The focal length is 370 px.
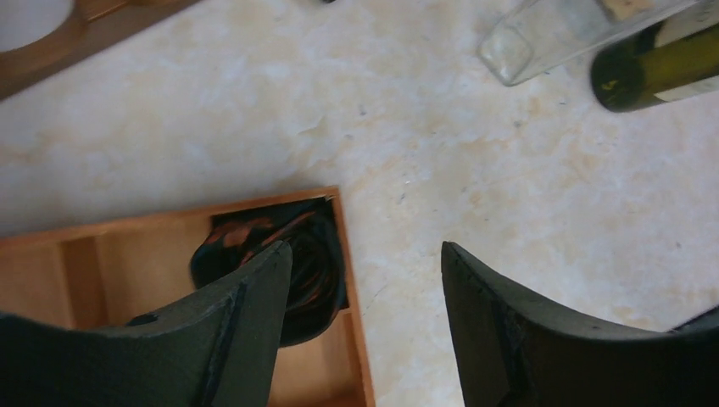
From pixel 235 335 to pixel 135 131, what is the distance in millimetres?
239

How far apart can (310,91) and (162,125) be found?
115 mm

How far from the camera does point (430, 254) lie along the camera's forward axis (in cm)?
32.6

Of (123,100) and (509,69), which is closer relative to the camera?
(123,100)

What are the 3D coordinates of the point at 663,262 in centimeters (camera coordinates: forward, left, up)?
(40.1, -33.0, -6.5)

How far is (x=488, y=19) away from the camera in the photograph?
0.345 m

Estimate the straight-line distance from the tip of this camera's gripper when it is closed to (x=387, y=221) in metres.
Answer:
0.168

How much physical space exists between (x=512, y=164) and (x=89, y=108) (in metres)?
0.351

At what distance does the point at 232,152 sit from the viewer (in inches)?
11.15

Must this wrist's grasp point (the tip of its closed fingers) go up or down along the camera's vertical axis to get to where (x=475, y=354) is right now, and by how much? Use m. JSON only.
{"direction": "down", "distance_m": 0.025}

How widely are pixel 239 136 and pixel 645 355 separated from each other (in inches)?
11.13

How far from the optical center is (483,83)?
34.2 cm

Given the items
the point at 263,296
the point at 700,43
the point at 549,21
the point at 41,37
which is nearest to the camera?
the point at 263,296

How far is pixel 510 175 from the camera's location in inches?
13.75

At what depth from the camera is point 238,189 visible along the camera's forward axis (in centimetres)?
28.4

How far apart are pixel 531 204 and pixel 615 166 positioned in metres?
0.114

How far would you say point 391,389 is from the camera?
0.315 metres

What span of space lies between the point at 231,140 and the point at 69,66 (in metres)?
0.117

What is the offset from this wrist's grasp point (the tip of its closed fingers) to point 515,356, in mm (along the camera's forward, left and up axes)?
(-70, -33, -14)

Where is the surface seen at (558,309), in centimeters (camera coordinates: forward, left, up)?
(8.4, -4.5, -2.4)

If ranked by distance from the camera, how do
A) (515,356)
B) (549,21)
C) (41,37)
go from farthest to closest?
(549,21)
(41,37)
(515,356)

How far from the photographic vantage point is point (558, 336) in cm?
6.1

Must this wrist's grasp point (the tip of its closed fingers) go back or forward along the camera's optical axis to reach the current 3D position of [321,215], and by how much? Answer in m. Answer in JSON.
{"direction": "forward", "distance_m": 0.100}

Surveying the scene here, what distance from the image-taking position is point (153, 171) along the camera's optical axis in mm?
268

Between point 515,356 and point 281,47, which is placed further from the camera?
point 281,47

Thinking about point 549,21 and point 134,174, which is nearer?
point 134,174

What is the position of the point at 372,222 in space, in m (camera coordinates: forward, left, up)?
(0.312, -0.006, -0.016)
